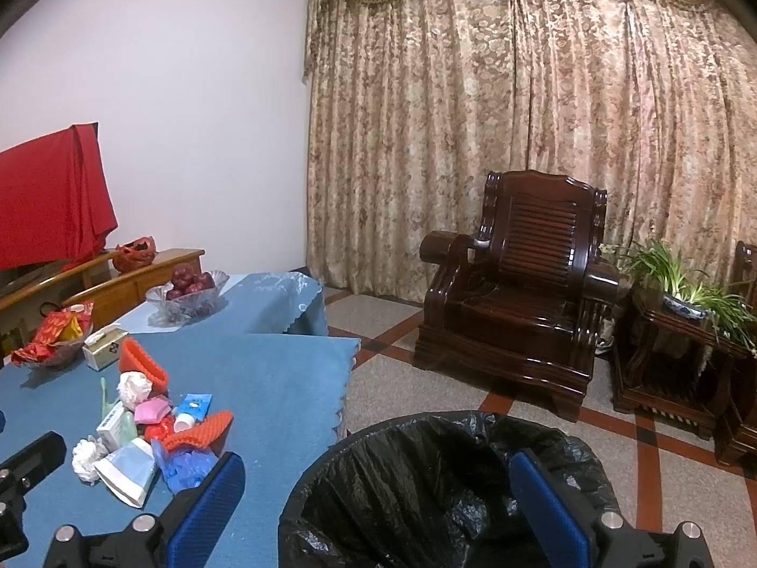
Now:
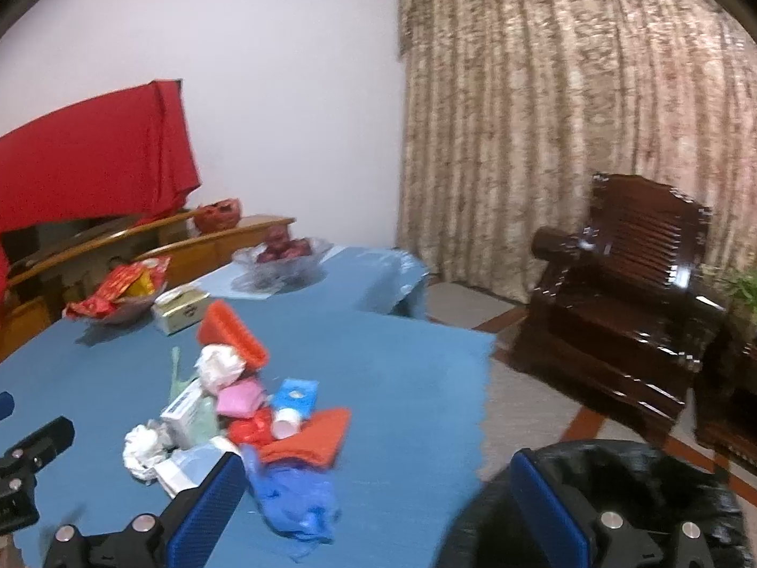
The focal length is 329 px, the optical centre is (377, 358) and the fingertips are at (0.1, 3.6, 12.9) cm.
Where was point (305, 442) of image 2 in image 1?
[193, 433]
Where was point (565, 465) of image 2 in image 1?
[403, 436]
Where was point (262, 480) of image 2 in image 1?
[167, 464]
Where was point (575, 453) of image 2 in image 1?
[410, 424]
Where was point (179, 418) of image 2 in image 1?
[109, 430]
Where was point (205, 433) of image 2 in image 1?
[128, 438]
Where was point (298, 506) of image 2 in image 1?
[188, 476]
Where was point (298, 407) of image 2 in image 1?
[194, 413]
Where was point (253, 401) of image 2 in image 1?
[160, 411]
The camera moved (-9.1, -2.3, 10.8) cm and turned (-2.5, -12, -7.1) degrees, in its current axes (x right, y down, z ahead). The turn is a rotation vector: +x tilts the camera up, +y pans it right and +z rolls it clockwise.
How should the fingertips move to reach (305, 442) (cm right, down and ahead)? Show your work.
Match in image 1: (193, 433)
Lens distortion: too large to triangulate
Depth by eye ≈ 27.9 cm
Right of the camera ≈ -6.3 cm
Down from the camera ≈ 7.4 cm
From the fingertips = (right, down, depth) − fingertips = (-6.3, 7.4, 27.9) − (0.1, 3.6, 12.9) = (-6.4, 3.8, 15.0) cm
Would the fingertips close on that exact spot? no
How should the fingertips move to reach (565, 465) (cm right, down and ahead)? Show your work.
Match in image 1: (403, 436)
Lens distortion: too large to triangulate
Depth by eye ≈ 28.8 cm
Right of the camera ≈ 19.5 cm
Down from the camera ≈ 11.1 cm
From the fingertips = (right, down, depth) − fingertips = (19.5, 11.1, 28.8) − (0.1, 3.6, 12.9) = (19.4, 7.5, 15.9) cm
Would the fingertips close on that exact spot? no
